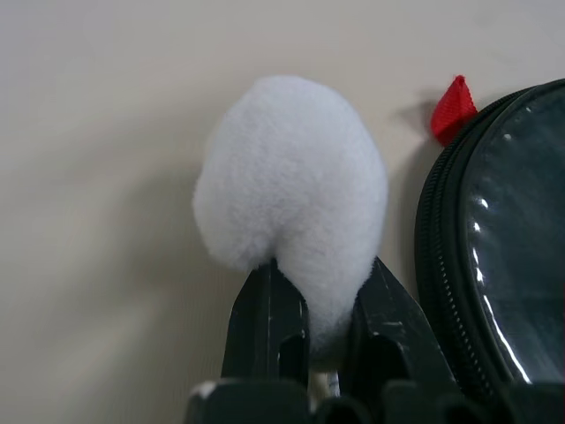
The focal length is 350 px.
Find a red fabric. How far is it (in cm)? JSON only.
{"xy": [455, 109], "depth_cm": 14.4}
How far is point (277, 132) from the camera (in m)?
0.065
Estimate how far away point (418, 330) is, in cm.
6.2
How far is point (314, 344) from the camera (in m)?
0.067
